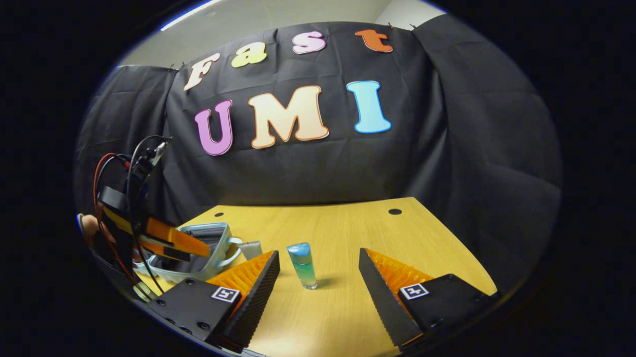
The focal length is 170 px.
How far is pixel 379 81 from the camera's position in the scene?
629 mm

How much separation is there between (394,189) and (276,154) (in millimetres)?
615

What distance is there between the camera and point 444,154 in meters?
0.657

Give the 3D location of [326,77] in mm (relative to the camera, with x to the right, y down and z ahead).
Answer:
(44, -569, 662)

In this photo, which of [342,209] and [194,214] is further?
[194,214]

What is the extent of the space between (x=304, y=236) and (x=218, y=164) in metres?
0.670

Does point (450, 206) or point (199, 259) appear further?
point (450, 206)

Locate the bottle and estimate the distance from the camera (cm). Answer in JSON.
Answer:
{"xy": [302, 266], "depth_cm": 26.3}

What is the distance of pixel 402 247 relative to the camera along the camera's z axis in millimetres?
392

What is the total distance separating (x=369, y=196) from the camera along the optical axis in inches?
30.29

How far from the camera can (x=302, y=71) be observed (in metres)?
0.667

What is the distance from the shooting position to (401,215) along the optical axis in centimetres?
58.1

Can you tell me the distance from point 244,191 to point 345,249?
0.647 m

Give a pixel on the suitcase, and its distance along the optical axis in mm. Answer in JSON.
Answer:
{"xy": [218, 260], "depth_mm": 330}

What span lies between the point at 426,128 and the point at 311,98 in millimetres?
593

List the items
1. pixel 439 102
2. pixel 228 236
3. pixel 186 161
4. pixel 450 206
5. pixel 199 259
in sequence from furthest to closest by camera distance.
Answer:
pixel 186 161 > pixel 450 206 > pixel 439 102 > pixel 228 236 > pixel 199 259

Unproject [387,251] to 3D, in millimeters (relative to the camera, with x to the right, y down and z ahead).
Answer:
(200, 236, 394)

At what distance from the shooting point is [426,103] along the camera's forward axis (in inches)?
24.19

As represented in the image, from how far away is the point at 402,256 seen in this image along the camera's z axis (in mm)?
354

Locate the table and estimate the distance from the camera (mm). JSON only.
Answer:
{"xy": [349, 222], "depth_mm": 601}
